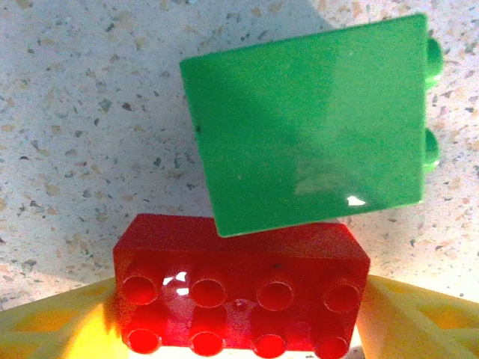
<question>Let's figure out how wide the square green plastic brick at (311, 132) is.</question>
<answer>The width across the square green plastic brick at (311, 132) works out to 3.8cm.</answer>
